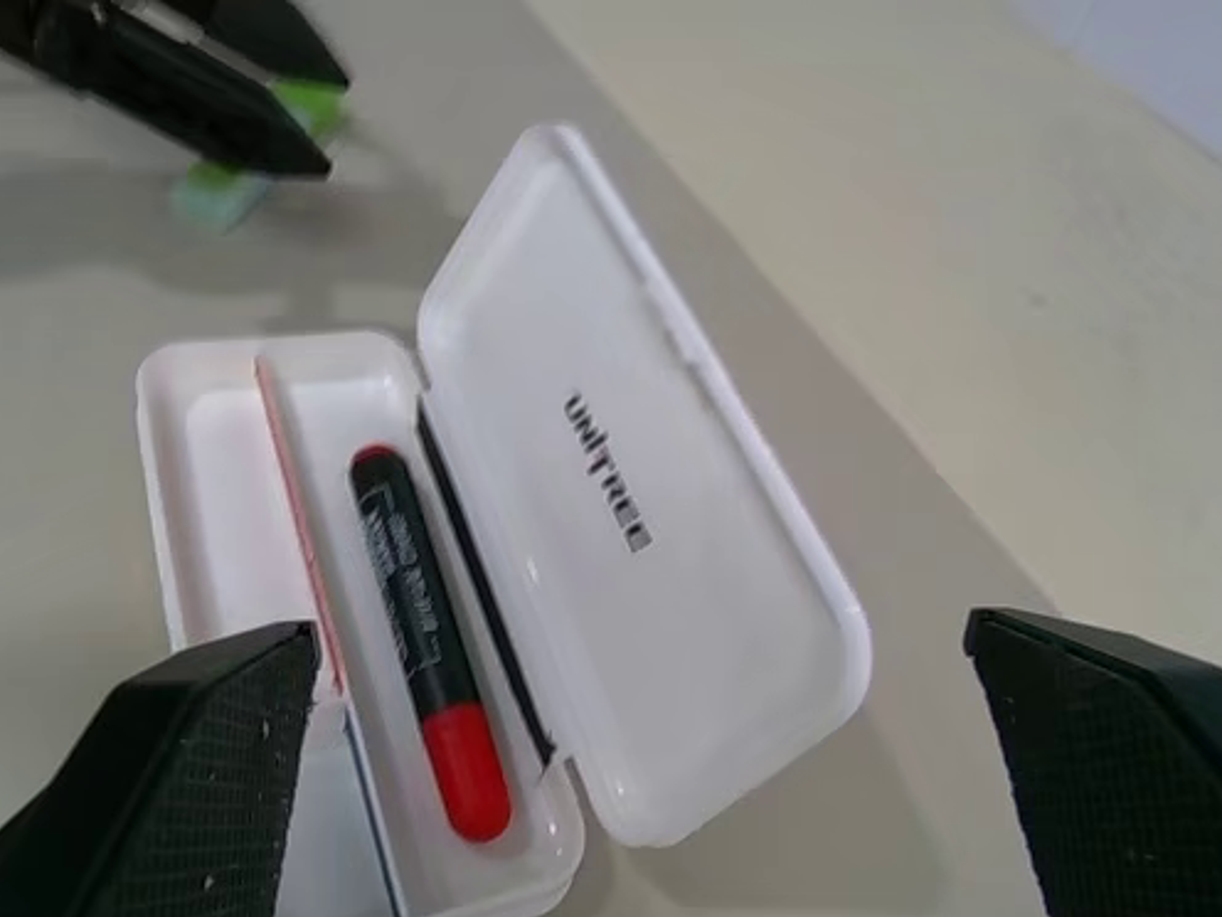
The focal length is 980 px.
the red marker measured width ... 0.017 meters
